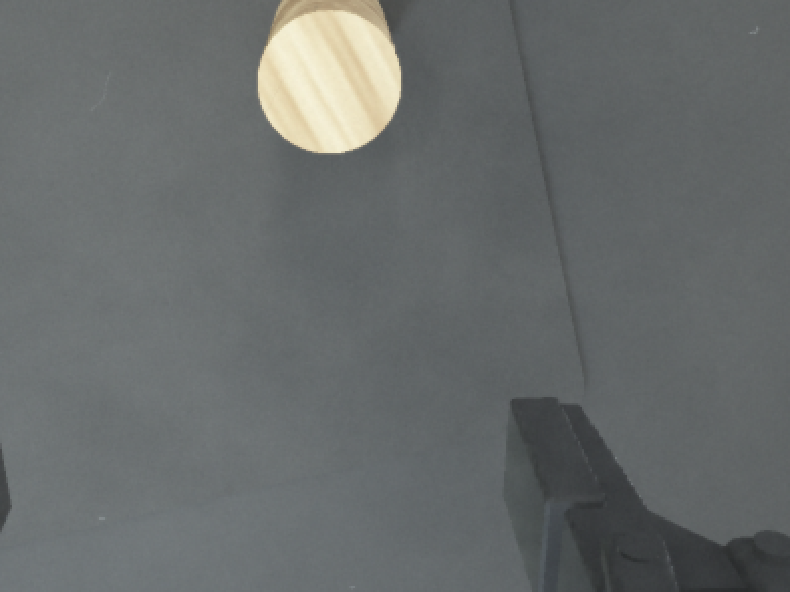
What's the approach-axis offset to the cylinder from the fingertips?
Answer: 8.4 centimeters
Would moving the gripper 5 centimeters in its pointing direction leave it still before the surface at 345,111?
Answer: yes
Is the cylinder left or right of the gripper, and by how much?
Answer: 1.3 centimeters to the right
